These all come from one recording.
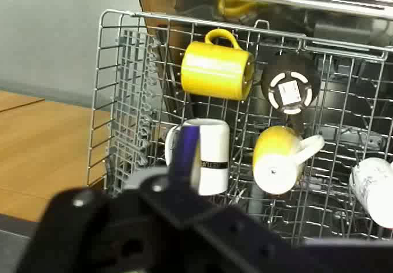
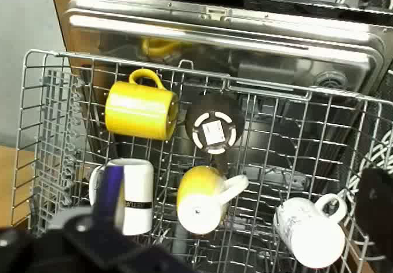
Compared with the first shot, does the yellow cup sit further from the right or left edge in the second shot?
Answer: Right.
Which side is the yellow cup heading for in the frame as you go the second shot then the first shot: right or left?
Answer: Right.
